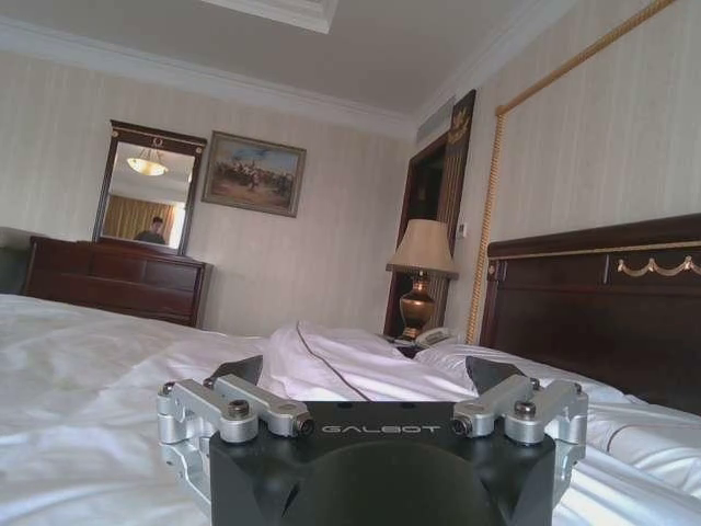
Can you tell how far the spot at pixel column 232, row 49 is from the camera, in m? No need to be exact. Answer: 3.20 m
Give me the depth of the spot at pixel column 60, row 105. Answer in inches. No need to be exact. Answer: 132 in
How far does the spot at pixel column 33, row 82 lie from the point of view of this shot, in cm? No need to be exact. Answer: 333 cm
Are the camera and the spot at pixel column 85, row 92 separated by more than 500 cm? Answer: no
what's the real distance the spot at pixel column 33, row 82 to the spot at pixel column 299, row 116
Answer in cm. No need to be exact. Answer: 208 cm
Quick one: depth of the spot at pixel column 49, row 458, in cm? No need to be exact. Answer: 48 cm
